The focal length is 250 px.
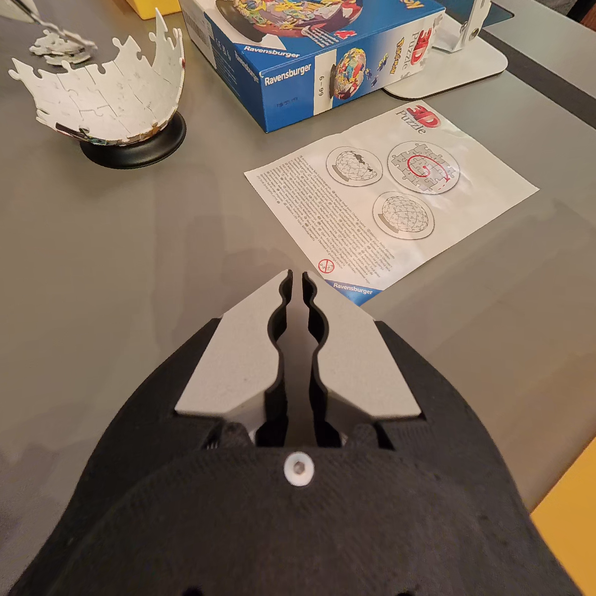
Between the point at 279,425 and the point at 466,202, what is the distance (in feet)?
0.743

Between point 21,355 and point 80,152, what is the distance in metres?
0.177

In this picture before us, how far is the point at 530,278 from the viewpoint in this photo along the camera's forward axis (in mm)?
184

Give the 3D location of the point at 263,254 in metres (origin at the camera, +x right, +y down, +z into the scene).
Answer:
(-0.026, -0.032, 0.186)

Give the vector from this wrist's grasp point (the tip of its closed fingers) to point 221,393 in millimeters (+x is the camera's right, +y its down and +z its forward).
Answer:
(-21, 41, -84)

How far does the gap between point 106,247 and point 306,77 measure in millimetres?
211

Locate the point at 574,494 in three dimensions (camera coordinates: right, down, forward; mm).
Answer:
(147, 105, 133)

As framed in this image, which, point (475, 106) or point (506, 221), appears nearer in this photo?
point (506, 221)

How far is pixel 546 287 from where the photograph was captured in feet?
0.596

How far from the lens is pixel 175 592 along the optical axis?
1.43 inches

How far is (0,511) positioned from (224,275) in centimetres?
16.3

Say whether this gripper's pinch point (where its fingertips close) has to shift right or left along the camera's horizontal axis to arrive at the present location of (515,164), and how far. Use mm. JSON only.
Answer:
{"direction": "right", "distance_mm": 199}

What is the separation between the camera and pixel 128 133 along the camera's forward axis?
0.219 m

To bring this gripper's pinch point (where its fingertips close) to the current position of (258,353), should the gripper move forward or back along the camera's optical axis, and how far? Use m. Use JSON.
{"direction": "back", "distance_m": 0.072}

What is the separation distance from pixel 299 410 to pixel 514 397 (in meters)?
0.131

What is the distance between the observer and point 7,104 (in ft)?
0.787

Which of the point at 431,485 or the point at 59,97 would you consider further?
the point at 59,97

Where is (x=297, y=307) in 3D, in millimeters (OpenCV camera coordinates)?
(0, 6, 171)

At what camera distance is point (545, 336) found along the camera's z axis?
16.7 cm

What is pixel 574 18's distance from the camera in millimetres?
1166

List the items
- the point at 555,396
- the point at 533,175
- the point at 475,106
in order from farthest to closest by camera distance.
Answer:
the point at 475,106, the point at 533,175, the point at 555,396

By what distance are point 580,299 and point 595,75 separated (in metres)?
0.319

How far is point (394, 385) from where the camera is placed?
71mm

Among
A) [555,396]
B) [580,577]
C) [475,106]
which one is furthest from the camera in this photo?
[475,106]

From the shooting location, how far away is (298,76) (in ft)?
0.679

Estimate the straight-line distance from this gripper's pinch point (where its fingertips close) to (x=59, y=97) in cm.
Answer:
25.2
